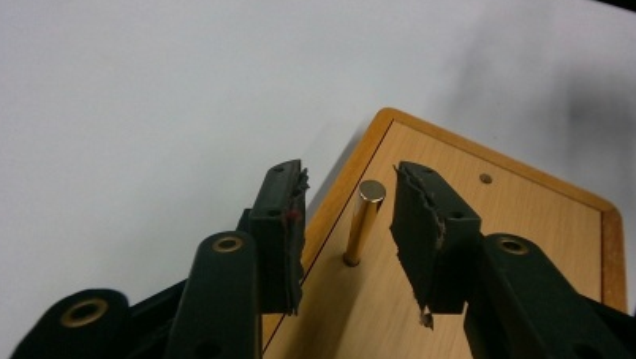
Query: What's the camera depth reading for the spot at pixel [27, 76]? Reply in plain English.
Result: Looks like 19.0cm.
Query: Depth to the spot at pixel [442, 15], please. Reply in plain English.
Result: It's about 27.6cm away.
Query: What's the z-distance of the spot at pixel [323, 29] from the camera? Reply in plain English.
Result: About 24.6cm.
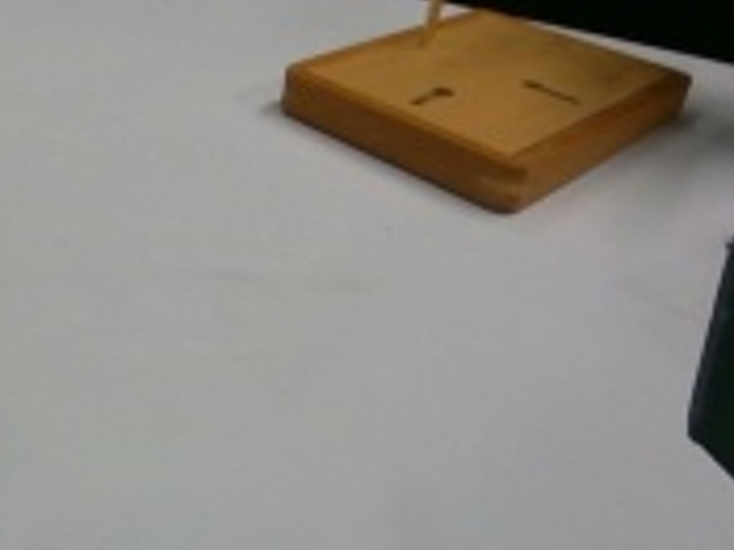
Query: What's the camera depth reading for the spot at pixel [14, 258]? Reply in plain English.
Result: Looks like 28.1cm.
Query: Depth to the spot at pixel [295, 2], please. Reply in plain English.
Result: It's about 56.3cm away.
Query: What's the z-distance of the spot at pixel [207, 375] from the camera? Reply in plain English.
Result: About 25.3cm.
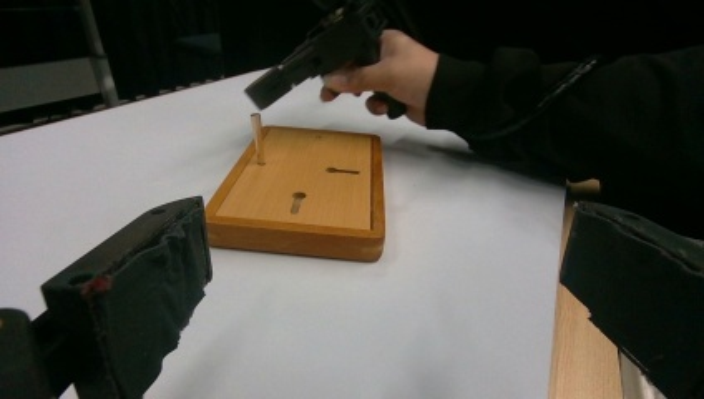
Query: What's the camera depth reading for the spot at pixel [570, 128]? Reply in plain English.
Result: Looks like 30.7cm.
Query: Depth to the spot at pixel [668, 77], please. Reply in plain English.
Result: It's about 27.4cm away.
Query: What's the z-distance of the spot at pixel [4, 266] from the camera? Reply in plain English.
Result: About 21.2cm.
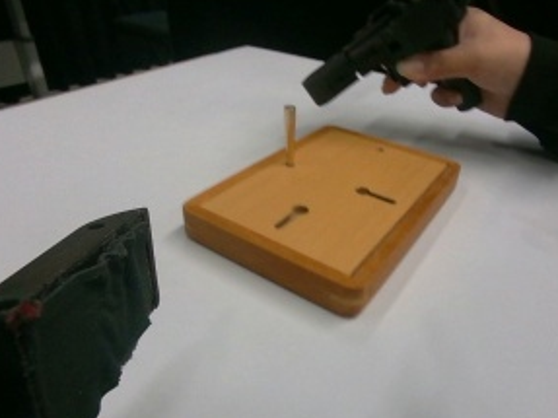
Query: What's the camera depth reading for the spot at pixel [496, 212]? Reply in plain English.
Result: Looks like 29.0cm.
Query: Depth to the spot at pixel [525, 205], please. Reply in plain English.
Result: It's about 29.9cm away.
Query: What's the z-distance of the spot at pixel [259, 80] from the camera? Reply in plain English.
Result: About 54.3cm.
